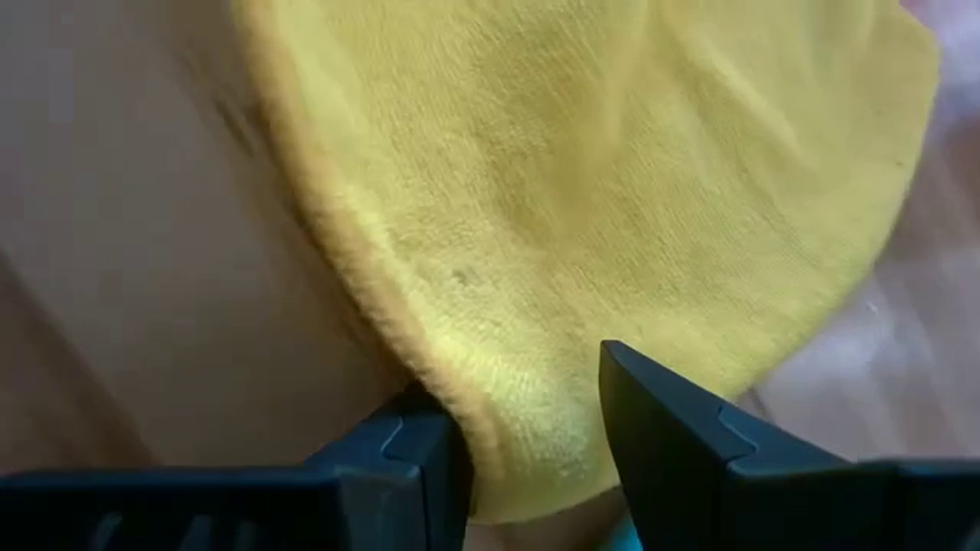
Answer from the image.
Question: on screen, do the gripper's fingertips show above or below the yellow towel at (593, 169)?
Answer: below

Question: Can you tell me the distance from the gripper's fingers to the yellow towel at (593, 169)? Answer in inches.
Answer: 2 inches

